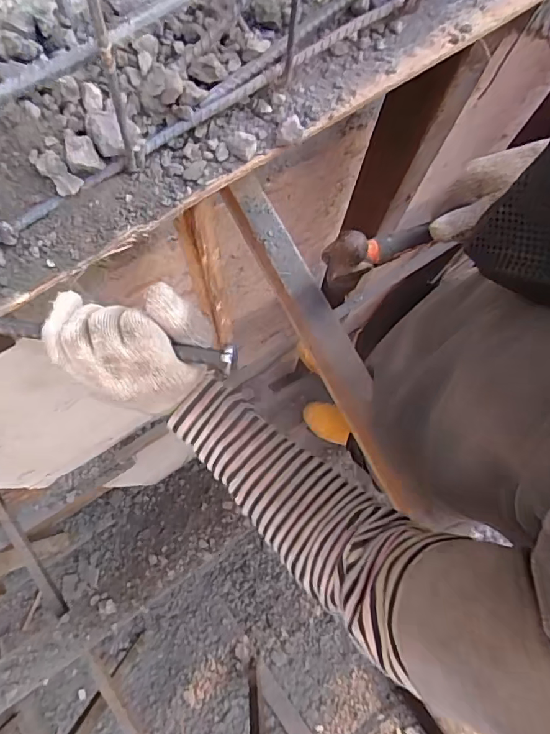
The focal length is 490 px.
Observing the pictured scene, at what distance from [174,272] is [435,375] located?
775 mm

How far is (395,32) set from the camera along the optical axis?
1.629 ft

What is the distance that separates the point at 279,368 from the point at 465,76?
2.891ft

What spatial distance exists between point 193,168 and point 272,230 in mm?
160

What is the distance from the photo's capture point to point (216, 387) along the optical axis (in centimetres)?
41.4

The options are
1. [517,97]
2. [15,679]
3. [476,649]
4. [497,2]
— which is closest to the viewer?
[476,649]

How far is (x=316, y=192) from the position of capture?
1184 millimetres

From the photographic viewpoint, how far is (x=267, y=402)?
4.634 ft

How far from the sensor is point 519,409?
0.262 meters

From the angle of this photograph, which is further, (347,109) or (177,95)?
(347,109)

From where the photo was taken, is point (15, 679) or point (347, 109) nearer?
point (347, 109)

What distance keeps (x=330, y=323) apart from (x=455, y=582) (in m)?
0.344

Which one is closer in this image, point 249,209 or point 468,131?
point 249,209

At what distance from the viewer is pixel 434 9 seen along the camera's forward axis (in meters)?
0.512

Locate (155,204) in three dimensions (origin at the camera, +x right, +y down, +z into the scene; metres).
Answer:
(-0.113, -0.153, 0.447)

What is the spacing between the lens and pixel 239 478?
0.408 m

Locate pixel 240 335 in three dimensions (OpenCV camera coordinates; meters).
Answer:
(-0.106, -0.094, 1.457)

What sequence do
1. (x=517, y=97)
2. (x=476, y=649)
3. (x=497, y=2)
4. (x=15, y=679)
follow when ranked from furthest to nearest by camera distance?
1. (x=517, y=97)
2. (x=15, y=679)
3. (x=497, y=2)
4. (x=476, y=649)

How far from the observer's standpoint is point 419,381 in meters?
0.444

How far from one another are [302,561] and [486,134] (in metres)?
1.609

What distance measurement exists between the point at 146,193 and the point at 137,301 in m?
0.649

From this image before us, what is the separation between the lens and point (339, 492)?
41.0cm

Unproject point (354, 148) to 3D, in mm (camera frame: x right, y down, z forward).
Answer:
(177, -489, 1089)
